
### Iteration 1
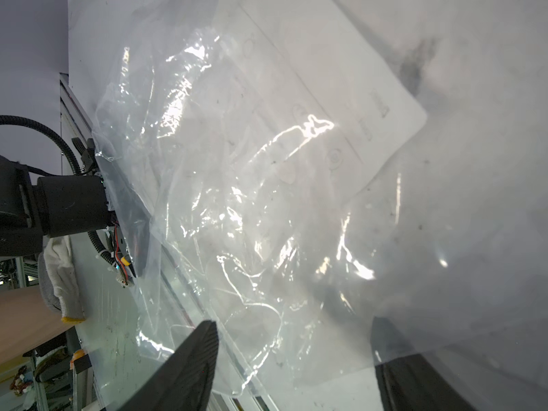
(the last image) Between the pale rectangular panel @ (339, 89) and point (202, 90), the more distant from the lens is point (202, 90).
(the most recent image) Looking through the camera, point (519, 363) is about 69 mm away.

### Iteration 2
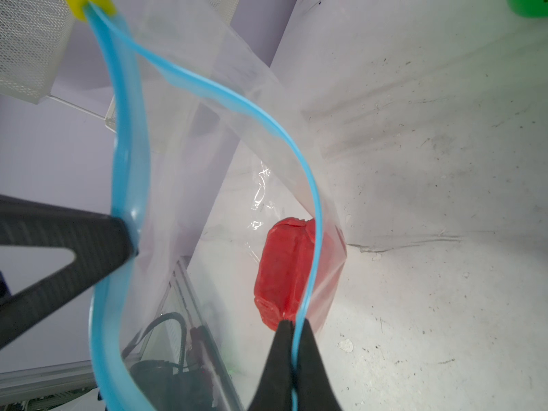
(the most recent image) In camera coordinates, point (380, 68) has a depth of 289 mm.

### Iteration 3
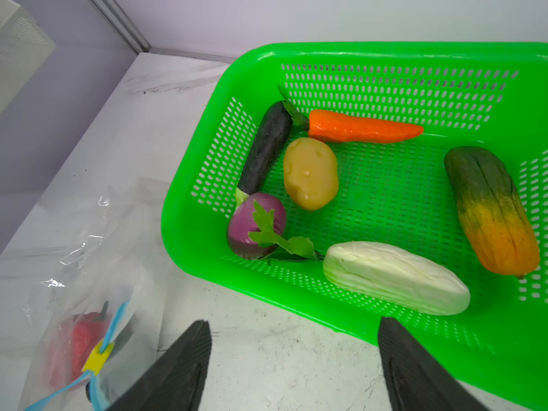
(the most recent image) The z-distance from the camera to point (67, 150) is 520 mm.
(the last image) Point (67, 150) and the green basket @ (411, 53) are 650 mm apart.
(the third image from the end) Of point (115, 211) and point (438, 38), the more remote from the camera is point (115, 211).
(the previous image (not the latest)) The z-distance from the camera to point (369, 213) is 256 mm.
